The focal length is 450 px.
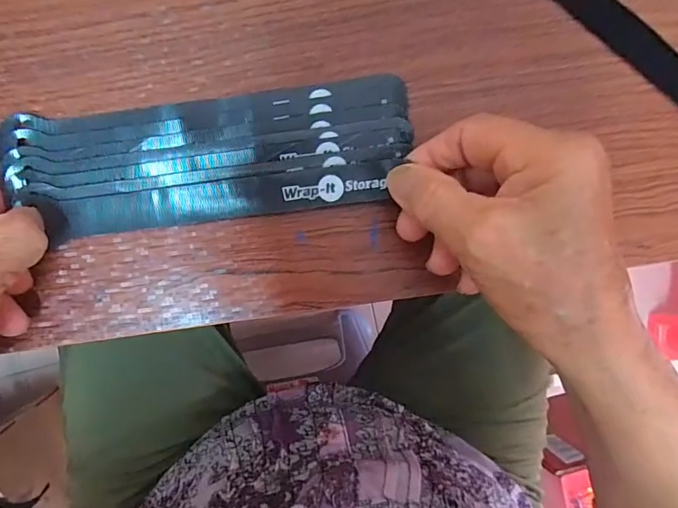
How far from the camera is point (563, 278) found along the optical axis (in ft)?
0.58

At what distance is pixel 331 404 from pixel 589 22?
281 millimetres

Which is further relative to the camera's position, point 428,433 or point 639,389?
point 428,433

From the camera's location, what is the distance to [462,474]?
1.076ft

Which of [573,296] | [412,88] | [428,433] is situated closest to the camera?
[573,296]

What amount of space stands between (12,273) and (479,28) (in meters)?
0.25

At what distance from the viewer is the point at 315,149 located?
0.751 feet

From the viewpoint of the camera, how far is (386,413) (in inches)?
13.51

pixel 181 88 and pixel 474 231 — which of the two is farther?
pixel 181 88

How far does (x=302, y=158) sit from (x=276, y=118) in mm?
24

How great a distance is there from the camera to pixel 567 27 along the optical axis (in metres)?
0.26

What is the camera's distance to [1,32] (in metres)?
0.21

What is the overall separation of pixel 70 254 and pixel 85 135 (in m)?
0.06

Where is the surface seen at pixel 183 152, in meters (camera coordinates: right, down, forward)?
(-0.080, -0.052, 0.225)

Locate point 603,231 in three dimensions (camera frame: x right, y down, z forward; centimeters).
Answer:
(9.6, -0.8, 18.0)

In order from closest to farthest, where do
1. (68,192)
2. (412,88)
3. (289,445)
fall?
(68,192) → (412,88) → (289,445)

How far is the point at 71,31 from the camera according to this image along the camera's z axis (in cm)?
21.7

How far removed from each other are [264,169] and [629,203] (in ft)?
0.65

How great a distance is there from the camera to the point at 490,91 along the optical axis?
0.809 feet

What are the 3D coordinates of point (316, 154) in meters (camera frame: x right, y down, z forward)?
(-0.013, -0.050, 0.229)

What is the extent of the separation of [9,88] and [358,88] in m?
0.18

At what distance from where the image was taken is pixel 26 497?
51.5 cm

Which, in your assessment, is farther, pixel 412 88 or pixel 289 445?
pixel 289 445
